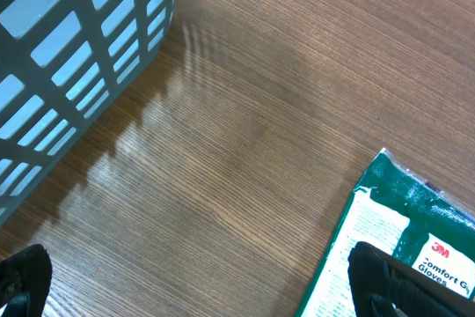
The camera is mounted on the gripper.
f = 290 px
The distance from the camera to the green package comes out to 25.6 centimetres.
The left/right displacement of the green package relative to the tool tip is 18.3 centimetres right.
